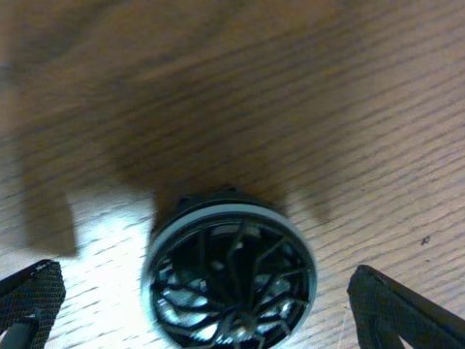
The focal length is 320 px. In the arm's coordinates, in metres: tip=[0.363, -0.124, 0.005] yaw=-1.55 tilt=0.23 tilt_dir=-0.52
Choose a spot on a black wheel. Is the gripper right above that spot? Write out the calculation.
Black wheel: pixel (230, 277)
Spot straight below the gripper: (201, 288)
Offset right in the image ≈ 0.006 m
Offset up in the image ≈ 0.009 m
Image right, in the arm's axes = (cos(yaw), sin(yaw)) = (cos(-1.55), sin(-1.55)) = (0.021, -1.000)
Image up, in the arm's axes = (-sin(yaw), cos(yaw)) = (1.000, 0.021)
Move = offset right × image right + offset up × image up = 0.006 × (0.021, -1.000) + 0.009 × (1.000, 0.021) = (0.009, -0.006) m
New position = tip + move = (0.363, -0.124) + (0.009, -0.006) = (0.372, -0.130) m
Distance to move = √(0.009² + (-0.006)²) = 0.011 m
Lined up (within 0.02 m)? 0.011 < 0.02, so yes
